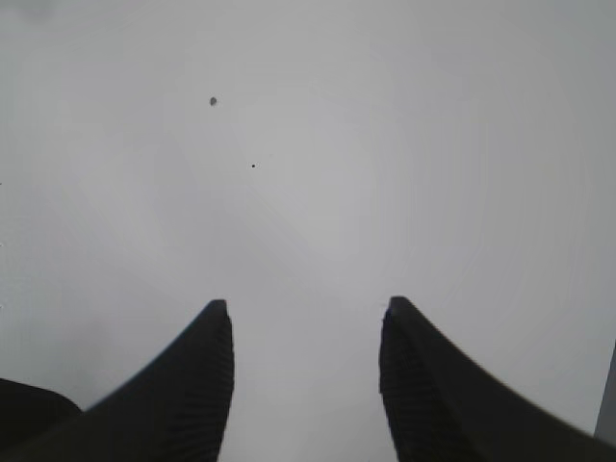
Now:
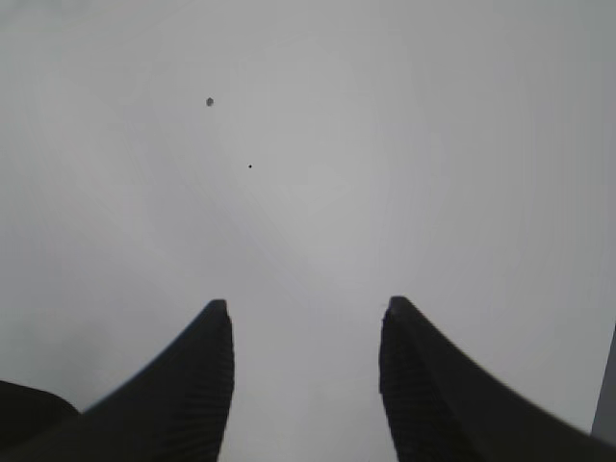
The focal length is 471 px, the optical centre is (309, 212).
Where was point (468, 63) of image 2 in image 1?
[471, 63]
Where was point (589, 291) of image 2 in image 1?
[592, 292]
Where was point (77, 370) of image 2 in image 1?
[79, 368]
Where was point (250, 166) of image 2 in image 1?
[253, 166]
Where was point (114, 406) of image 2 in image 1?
on the gripper
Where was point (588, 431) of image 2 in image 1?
[590, 433]
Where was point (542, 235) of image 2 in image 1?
[545, 236]
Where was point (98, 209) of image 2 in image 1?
[101, 208]
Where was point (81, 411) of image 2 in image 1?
[83, 410]
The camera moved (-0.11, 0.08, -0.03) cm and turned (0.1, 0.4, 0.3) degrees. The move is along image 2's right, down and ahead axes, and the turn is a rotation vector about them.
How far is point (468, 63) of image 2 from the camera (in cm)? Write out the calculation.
In image 1: (471, 63)
Lens distortion: small
Without the rotation = (471, 63) rotated by (-0.1, -0.4, -0.3) degrees = (466, 63)
Parallax in x = 466 − 468 = -2 px, too small to triangulate
Depth ≈ 41.8 cm
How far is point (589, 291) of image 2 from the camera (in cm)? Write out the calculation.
In image 1: (592, 292)
Lens distortion: small
Without the rotation = (592, 292) rotated by (-0.1, -0.4, -0.3) degrees = (588, 291)
Parallax in x = 588 − 589 = -1 px, too small to triangulate
Depth ≈ 42.9 cm
